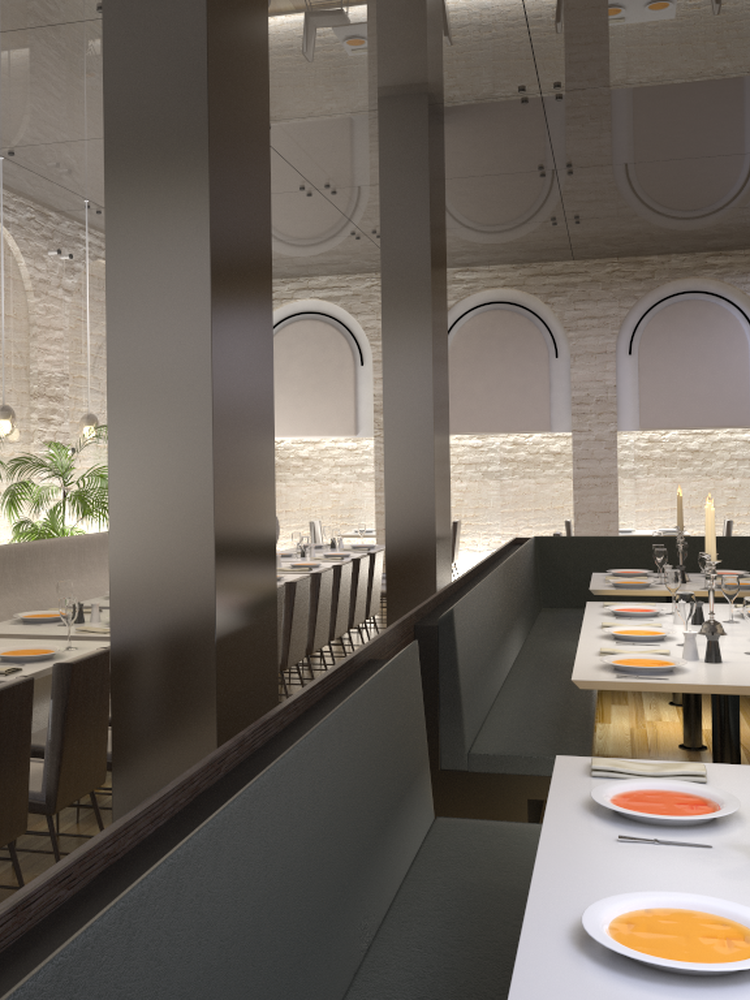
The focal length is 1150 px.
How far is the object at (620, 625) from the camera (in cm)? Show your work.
Edges: (600, 626), (661, 624)
Real size ≈ 29.4 cm
Size in the image = √((661 - 600)² + (626 - 624)²) = 61 px
Distance from the camera = focal length × real size / size in the image = 1150 × 29.4 / 61 = 554.3 cm
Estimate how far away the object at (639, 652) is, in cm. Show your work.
Edges: (599, 651), (670, 652)
Real size ≈ 29.4 cm
Size in the image = √((670 - 599)² + (652 - 651)²) = 71 px
Distance from the camera = focal length × real size / size in the image = 1150 × 29.4 / 71 = 476.2 cm
